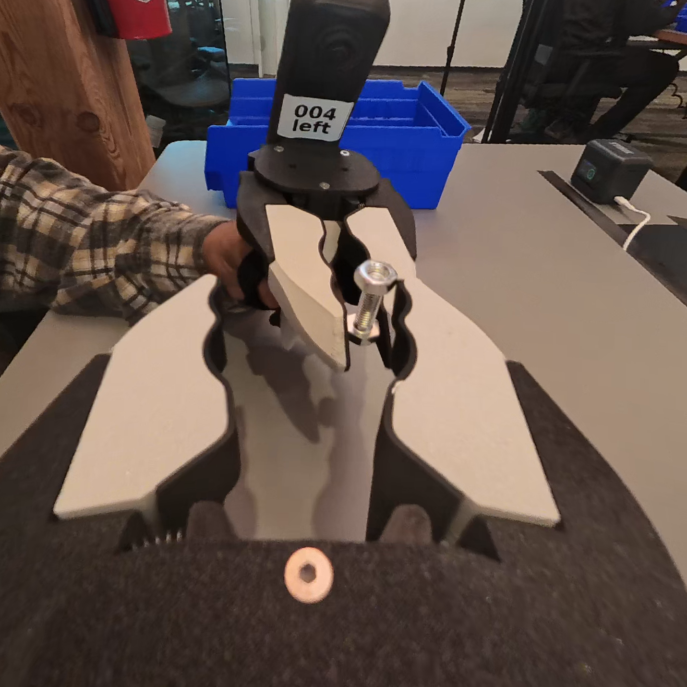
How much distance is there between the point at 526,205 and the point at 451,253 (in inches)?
6.65

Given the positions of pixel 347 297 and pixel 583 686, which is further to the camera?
pixel 347 297

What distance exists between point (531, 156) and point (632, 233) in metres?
0.251

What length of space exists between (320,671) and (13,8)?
2.641 ft

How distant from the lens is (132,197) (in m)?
0.308

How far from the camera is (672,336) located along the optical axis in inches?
13.92

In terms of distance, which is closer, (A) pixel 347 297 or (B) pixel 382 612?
(B) pixel 382 612

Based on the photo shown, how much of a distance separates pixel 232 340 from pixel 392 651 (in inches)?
11.23

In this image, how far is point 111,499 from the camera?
0.061 meters

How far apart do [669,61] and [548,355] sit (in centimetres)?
257.8

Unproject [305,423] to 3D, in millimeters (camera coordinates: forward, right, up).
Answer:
(267, -27, -53)

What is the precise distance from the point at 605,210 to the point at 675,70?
7.604 feet

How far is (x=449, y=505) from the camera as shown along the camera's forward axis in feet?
0.224

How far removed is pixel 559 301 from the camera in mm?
376

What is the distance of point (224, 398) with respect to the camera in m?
0.079

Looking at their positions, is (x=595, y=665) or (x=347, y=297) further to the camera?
(x=347, y=297)

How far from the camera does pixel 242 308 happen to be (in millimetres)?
332

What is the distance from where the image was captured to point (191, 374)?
0.083 m

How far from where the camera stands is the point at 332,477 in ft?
0.800

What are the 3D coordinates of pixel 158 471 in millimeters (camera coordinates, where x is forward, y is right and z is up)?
(65, -31, -21)

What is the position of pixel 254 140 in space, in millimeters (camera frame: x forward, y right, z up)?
(388, -96, 217)
